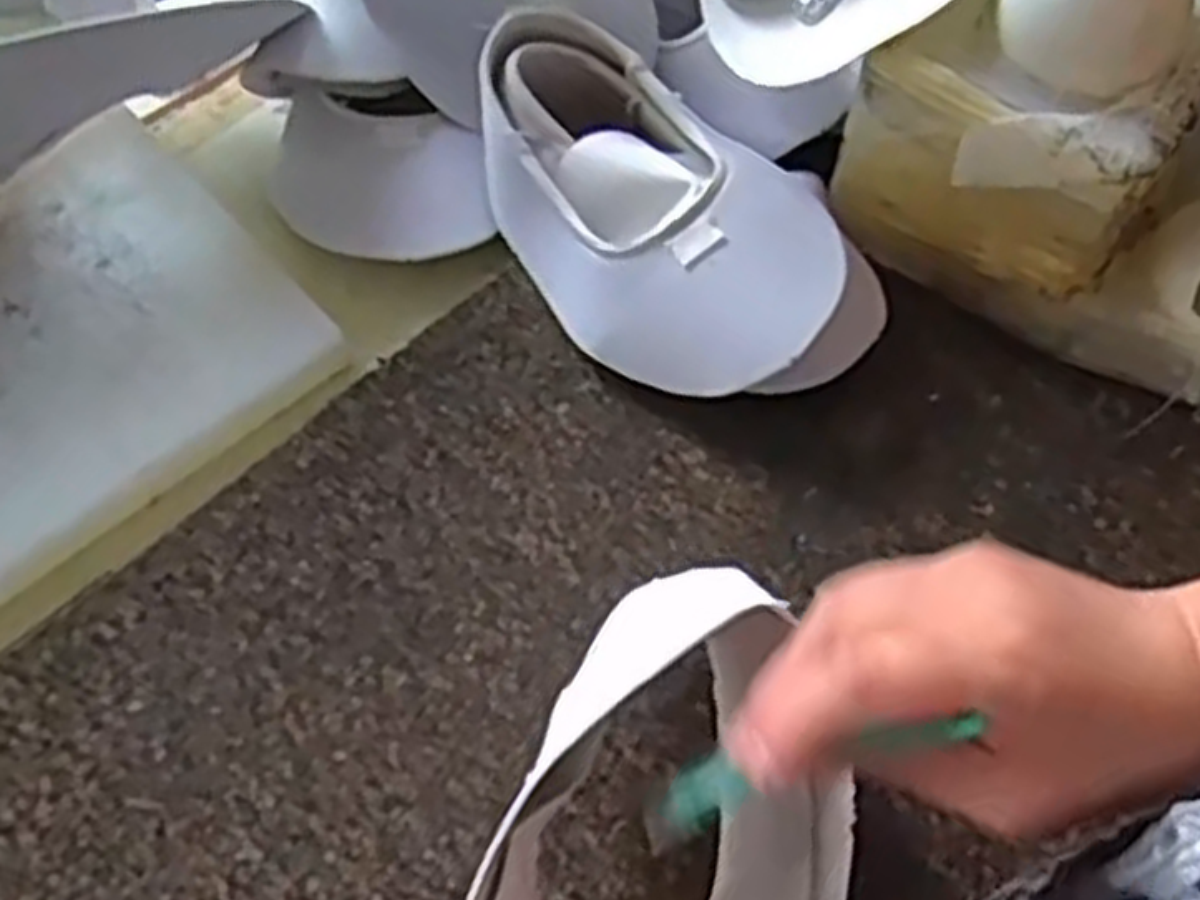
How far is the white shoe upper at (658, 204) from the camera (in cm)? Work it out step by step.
Edges: (480, 54), (879, 338)
True size: about 20.9 cm
Size in the image = sqrt((879 - 480)^2 + (338 - 54)^2) = 490 px
Focal length: about 1270 px
Distance = focal length * true size / size in the image = 1270 * 20.9 / 490 = 54.2 cm
